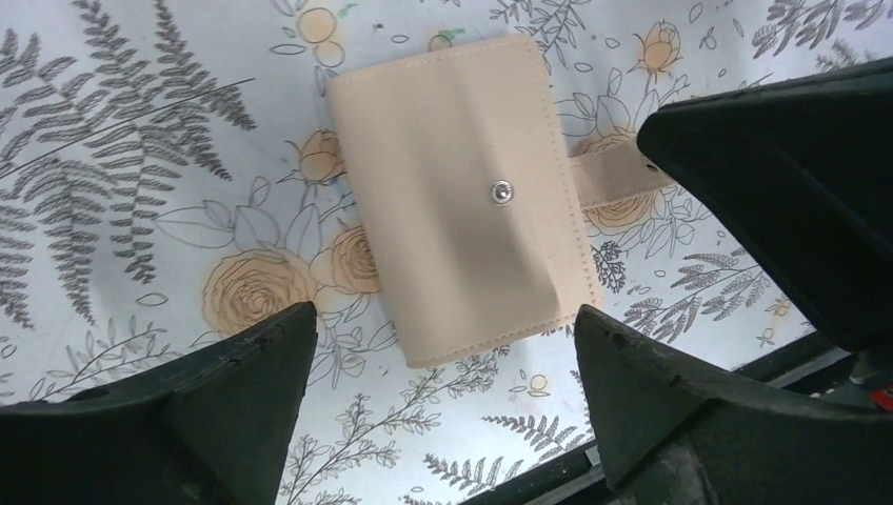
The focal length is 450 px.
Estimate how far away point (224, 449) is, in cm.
8.9
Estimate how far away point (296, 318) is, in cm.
12.9
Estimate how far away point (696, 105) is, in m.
0.124
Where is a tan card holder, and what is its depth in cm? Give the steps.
Location: (470, 184)
Edges: (469, 44), (553, 326)
Span in pixels = sqrt((553 - 469)^2 + (326 - 44)^2) = 294 px
Real span ≈ 10.6 cm
Depth = focal length * real span / span in pixels = 450 * 10.6 / 294 = 16.2 cm
